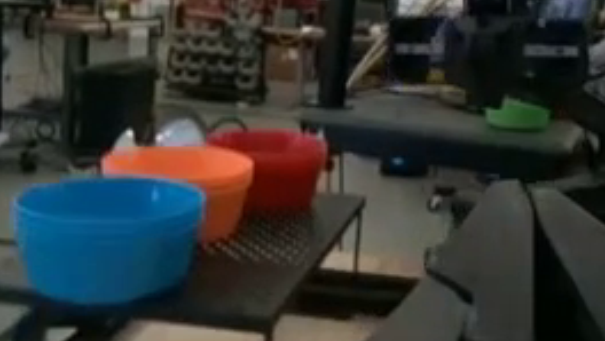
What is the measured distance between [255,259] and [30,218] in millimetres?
186

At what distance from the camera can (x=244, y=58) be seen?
4.315m

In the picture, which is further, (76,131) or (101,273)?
(76,131)

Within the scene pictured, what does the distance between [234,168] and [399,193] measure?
299.0 centimetres

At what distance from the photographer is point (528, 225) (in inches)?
3.46

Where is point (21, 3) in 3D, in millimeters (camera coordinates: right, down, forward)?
(-1572, -973, 4607)

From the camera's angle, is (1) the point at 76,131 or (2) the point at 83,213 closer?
(2) the point at 83,213

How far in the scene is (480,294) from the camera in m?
0.071

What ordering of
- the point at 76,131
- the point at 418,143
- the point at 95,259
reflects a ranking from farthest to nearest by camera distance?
the point at 76,131 → the point at 418,143 → the point at 95,259

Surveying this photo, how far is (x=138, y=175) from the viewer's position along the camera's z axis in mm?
663

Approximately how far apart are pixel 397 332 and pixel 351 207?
0.764m

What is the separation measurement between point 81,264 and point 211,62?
3.893 metres

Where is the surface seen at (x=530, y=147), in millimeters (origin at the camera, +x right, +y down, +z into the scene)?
(247, -23, 783)

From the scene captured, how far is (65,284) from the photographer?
566 mm

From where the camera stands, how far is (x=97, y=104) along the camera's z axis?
4.221m

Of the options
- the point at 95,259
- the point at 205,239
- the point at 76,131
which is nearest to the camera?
the point at 95,259

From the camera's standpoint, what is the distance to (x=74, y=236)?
545 millimetres

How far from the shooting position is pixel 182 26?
4440mm

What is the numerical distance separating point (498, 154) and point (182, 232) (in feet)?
1.168

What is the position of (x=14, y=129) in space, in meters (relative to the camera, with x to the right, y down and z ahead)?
(-1.538, -0.245, 4.506)

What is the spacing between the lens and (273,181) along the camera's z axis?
2.609 feet
